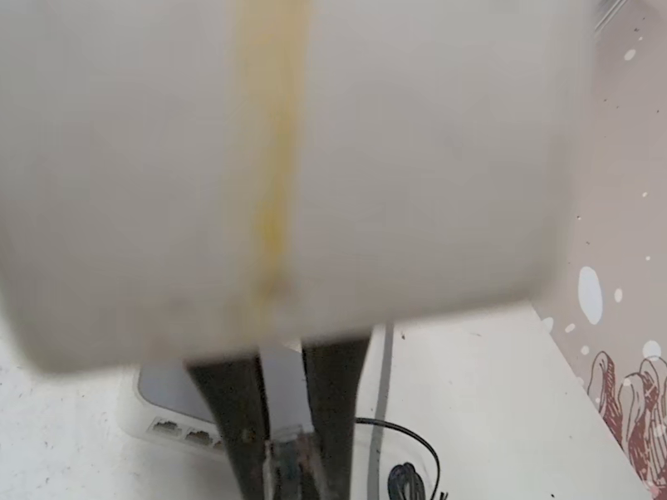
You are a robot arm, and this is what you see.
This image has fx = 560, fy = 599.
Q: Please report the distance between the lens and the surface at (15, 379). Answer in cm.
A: Roughly 23.5 centimeters.
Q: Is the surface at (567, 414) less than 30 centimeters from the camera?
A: No.
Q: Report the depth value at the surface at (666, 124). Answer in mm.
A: It's about 657 millimeters away.
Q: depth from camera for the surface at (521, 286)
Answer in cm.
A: The surface at (521, 286) sits about 5.3 centimeters away.
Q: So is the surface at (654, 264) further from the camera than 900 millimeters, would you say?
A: No.
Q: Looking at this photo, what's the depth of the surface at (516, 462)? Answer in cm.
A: I'd say 42.4 centimeters.
